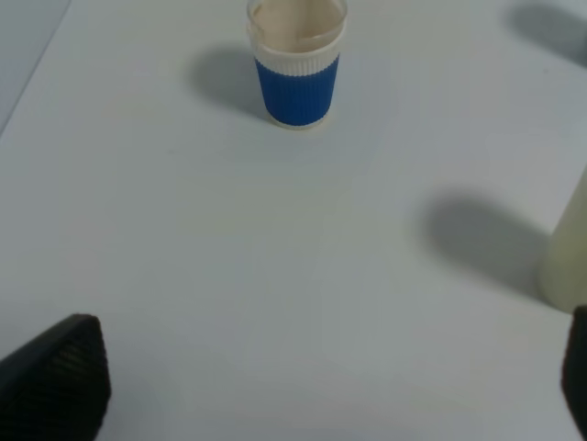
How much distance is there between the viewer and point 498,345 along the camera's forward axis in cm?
33.3

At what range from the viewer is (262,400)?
1.028ft

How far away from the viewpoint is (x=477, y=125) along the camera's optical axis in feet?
1.493

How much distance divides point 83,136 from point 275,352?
0.241 meters

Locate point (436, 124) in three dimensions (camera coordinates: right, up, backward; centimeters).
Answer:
(11.7, 7.5, -45.6)

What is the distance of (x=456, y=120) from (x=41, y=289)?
335 mm

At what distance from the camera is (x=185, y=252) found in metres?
0.378

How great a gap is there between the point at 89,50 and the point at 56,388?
47.7 cm

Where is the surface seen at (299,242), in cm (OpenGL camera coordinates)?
(0.5, -1.7, -38.3)

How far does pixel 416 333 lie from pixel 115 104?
1.007ft

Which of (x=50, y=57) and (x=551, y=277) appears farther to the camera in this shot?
(x=50, y=57)

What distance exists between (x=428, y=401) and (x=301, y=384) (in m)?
0.071

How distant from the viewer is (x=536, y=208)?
15.76 inches

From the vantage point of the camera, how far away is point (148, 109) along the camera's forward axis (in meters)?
0.465

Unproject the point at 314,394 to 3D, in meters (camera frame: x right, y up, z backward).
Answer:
(0.012, -0.099, -0.315)

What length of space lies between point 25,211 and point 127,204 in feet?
0.234

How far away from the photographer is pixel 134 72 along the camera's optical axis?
496 millimetres

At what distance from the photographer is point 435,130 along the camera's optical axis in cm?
45.2

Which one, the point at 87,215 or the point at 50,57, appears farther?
the point at 50,57

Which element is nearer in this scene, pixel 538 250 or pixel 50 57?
pixel 538 250

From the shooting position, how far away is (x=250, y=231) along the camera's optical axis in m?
0.388
